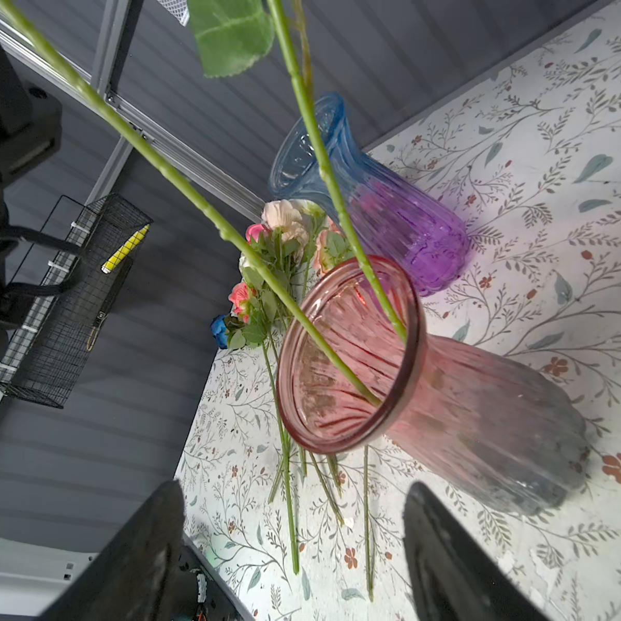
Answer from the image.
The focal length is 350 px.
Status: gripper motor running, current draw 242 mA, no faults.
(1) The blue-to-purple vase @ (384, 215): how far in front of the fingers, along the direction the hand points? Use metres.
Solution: Approx. 0.276 meters
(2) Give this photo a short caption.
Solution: Two glass vases and cut flowers on a table
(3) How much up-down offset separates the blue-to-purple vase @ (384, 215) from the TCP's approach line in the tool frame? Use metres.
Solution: Up: 0.006 meters
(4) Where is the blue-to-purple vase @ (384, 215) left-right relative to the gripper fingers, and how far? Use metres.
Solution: Right: 0.093 meters
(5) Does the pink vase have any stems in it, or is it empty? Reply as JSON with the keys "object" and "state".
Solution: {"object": "pink vase", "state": "has stems in it"}
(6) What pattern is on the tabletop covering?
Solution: Leafy vines with small flowers
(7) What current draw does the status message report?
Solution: 242 mA
